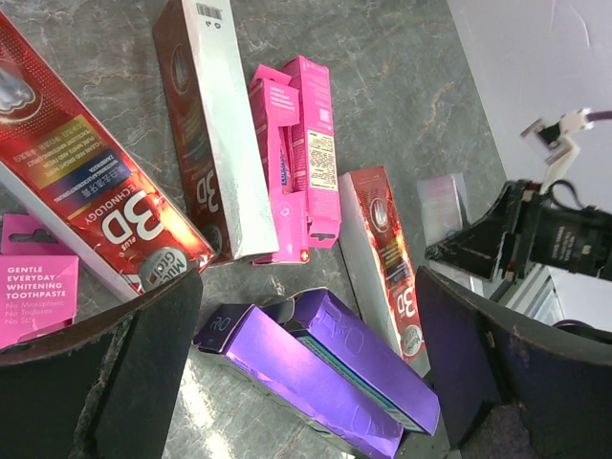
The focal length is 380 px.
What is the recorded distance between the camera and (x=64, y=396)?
6.7cm

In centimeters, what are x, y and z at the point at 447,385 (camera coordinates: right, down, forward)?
(4.2, 4.8, 11.5)

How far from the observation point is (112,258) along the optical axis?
0.218 m

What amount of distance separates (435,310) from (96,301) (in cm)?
21.6

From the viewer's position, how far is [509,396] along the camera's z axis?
0.259 ft

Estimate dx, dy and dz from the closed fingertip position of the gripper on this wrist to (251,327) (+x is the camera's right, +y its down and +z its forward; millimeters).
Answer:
(-39, 47, 105)

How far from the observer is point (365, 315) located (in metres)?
0.381

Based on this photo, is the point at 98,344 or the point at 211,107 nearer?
the point at 98,344

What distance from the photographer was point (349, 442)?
0.967ft

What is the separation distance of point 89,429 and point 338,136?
1.242ft

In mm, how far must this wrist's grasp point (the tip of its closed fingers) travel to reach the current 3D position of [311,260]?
211

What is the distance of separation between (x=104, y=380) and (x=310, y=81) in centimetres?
32.6

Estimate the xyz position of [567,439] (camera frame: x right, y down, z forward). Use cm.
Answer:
(4.4, 3.6, 6.4)

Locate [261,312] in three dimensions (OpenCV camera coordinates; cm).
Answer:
(-3.5, 5.7, 26.1)

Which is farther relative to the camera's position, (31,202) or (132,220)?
(132,220)

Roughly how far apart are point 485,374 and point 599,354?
0.096ft

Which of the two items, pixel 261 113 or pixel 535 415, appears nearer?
pixel 535 415

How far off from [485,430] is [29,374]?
9.6cm

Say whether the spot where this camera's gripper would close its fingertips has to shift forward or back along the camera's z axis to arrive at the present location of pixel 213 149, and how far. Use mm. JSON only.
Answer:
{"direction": "forward", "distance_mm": 100}

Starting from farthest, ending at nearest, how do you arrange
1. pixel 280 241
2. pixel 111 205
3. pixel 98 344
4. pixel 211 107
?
pixel 280 241 → pixel 211 107 → pixel 111 205 → pixel 98 344

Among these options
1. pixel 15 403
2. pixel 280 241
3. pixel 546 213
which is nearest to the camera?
pixel 15 403

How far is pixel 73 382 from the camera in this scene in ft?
0.229

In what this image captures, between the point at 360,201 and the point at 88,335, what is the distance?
0.964 ft

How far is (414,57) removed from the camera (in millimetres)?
553

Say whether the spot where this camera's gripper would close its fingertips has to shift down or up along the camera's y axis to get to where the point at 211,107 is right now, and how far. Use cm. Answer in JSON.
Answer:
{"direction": "up", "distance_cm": 10.2}

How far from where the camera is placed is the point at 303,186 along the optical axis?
0.334 m

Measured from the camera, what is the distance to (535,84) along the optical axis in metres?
0.638
